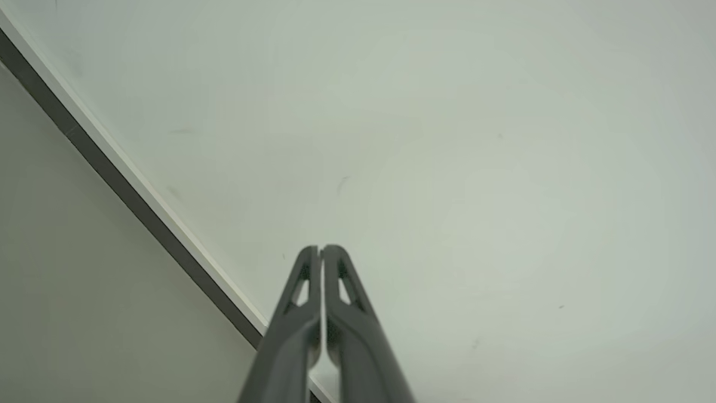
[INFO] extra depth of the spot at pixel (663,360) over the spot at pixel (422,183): 133 mm
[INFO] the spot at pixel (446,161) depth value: 582 mm
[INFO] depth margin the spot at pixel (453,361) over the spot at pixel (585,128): 210 mm
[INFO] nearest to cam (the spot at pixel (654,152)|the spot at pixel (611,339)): the spot at pixel (654,152)
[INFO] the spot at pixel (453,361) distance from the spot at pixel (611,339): 291 mm
